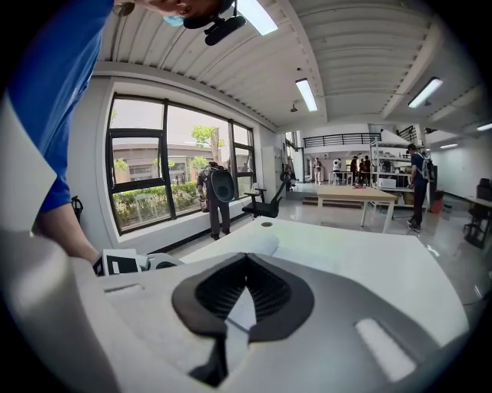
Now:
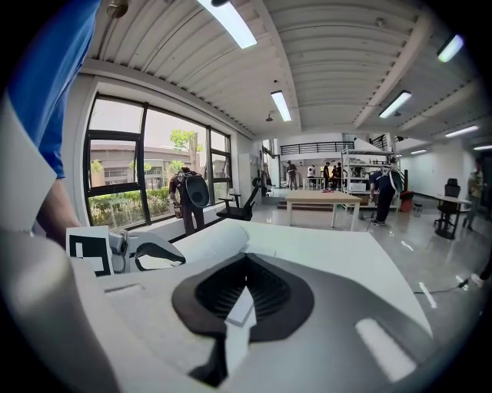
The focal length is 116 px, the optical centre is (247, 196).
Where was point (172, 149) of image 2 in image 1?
[194, 145]
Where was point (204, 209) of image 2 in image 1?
[230, 204]
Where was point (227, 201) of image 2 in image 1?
[253, 196]
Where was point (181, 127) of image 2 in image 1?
[202, 123]
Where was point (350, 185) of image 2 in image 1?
[380, 181]
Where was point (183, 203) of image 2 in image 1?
[208, 198]
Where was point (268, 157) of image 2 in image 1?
[291, 150]
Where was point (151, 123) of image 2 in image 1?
[172, 120]
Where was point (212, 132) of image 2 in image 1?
[234, 125]
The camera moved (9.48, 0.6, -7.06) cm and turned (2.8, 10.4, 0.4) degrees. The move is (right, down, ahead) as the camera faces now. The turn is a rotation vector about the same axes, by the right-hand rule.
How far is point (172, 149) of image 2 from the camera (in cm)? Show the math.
Match in image 1: (194, 145)
Lens distortion: too large to triangulate
Estimated depth: about 203.3 cm
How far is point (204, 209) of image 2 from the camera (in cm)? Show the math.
Match in image 1: (230, 204)
Lens distortion: small
Without the rotation = (230, 204) rotated by (-2.8, -10.4, -0.4) degrees = (208, 210)
Disparity in x = 208 - 204 = 4 px, too small to triangulate
Estimated depth: about 259.5 cm
